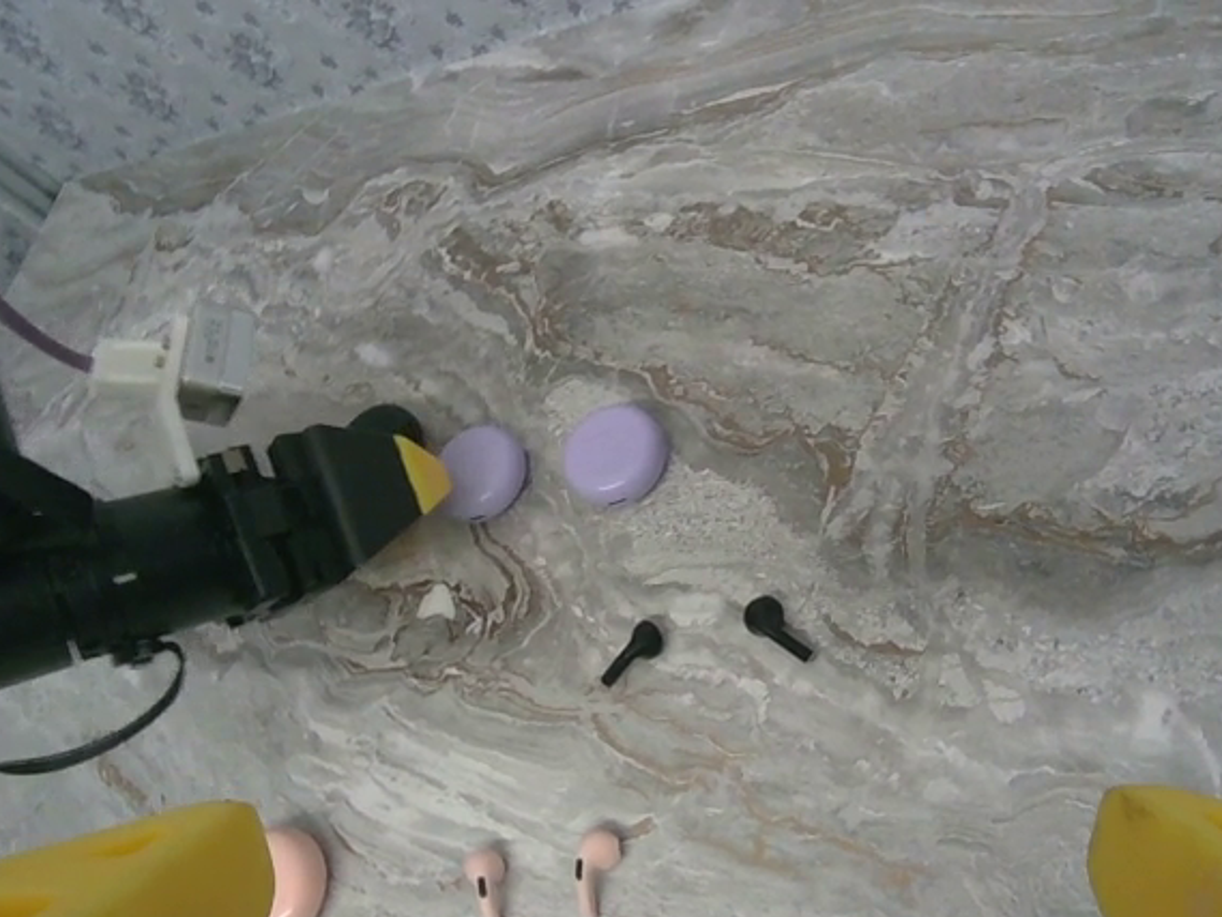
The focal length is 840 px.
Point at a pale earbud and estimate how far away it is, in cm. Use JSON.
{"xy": [598, 853], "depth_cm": 32.2}
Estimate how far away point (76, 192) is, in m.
0.744
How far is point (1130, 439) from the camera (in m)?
0.316
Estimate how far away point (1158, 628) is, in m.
0.287
